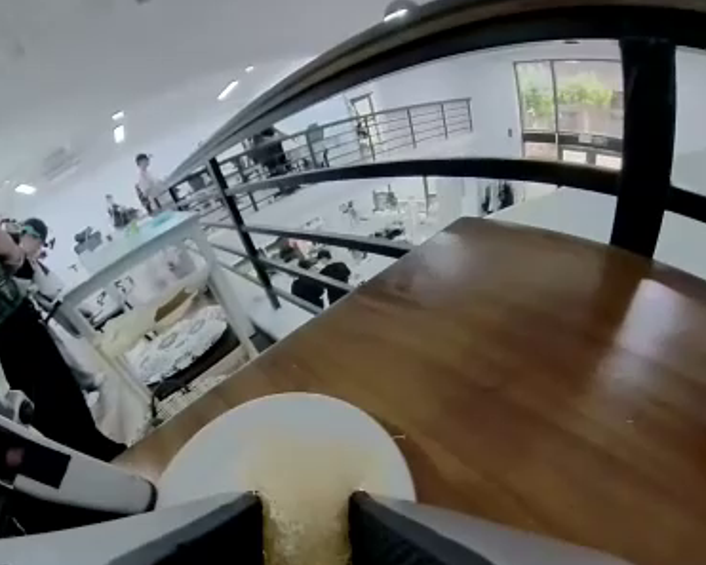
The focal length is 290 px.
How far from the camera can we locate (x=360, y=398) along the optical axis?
0.175 metres

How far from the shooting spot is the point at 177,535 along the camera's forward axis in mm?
46

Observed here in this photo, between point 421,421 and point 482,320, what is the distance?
0.098 metres

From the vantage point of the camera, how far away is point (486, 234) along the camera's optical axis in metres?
0.333

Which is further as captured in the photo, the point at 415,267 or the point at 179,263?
the point at 179,263

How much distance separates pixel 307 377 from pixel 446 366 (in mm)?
97

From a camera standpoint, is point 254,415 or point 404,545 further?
point 254,415

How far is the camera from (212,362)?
0.806 m

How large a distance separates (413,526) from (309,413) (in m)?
0.101

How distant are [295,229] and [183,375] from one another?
0.601m

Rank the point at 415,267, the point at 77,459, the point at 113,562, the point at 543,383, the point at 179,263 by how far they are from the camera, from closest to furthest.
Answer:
the point at 113,562
the point at 77,459
the point at 543,383
the point at 415,267
the point at 179,263

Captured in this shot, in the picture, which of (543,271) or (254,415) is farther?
(543,271)

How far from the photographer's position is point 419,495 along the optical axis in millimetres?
115

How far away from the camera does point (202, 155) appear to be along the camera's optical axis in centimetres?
115.7

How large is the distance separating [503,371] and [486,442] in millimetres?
51

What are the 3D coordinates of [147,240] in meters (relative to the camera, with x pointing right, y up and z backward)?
(-0.914, 0.233, -1.136)

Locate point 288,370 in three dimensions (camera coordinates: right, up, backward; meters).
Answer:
(-0.049, -0.067, -0.211)

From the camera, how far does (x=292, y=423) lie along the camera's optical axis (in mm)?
150

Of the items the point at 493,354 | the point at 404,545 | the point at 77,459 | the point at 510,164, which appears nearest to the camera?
the point at 404,545

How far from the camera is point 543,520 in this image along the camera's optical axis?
9.2 cm

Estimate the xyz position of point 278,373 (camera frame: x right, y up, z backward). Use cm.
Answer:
(-5.6, -6.9, -20.9)

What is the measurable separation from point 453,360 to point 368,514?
130 millimetres

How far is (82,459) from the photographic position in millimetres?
92
